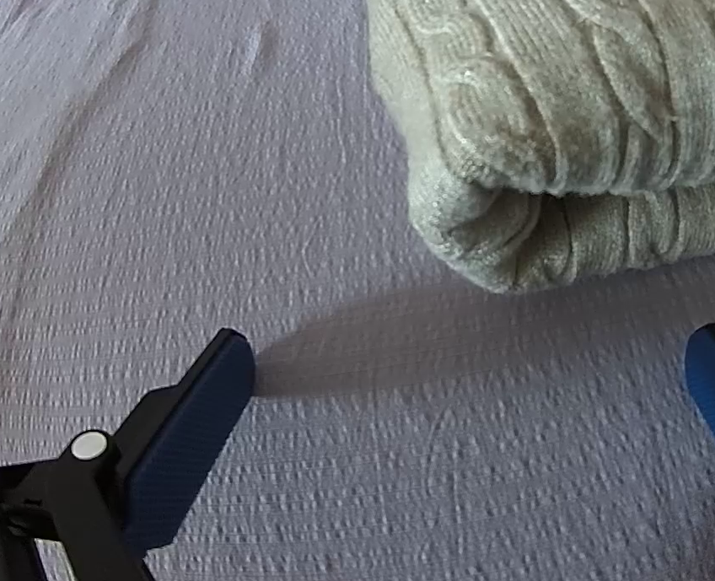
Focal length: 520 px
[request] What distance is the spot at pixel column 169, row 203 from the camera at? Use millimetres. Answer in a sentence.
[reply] The camera sees the spot at pixel column 169, row 203 at a depth of 152 mm.
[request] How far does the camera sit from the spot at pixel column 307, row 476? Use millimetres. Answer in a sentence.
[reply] The spot at pixel column 307, row 476 sits 110 mm from the camera.
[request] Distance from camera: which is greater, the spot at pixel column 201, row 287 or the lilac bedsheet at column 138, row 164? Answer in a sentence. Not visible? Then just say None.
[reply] Ranking the spot at pixel column 201, row 287 and the lilac bedsheet at column 138, row 164 by depth, the farther comes out as the lilac bedsheet at column 138, row 164.
